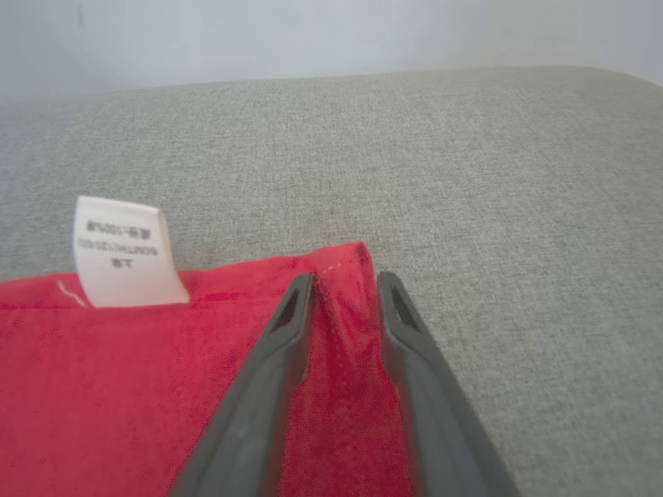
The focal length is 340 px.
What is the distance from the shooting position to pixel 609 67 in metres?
0.364

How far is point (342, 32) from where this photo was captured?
0.336 meters

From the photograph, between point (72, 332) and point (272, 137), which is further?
point (272, 137)

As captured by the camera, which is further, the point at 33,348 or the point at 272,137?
the point at 272,137

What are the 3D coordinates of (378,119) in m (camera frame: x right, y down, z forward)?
(0.025, -0.067, 0.178)

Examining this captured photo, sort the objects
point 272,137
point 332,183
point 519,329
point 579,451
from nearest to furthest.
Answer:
point 579,451 < point 519,329 < point 332,183 < point 272,137

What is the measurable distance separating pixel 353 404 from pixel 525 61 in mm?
418

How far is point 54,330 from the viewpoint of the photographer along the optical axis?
0.361 ft

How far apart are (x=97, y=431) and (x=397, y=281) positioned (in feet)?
0.304

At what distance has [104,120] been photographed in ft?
0.629

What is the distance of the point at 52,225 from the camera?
0.136m

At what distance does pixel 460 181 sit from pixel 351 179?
4.7 cm

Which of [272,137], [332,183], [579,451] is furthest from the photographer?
[272,137]

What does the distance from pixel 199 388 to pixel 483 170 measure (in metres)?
0.139

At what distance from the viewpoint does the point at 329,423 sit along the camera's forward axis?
9.0cm

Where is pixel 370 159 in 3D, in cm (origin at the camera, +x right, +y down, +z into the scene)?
(1.8, -4.0, 15.5)

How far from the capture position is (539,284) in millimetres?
109

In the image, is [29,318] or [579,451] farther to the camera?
[29,318]

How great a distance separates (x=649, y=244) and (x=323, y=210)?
0.128 metres

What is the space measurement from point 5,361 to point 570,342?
17.4 cm

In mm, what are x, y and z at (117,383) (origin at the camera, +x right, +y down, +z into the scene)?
(-62, 39, 99)

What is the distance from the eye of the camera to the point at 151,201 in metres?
0.142

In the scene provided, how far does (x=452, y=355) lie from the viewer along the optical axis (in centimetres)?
9.4
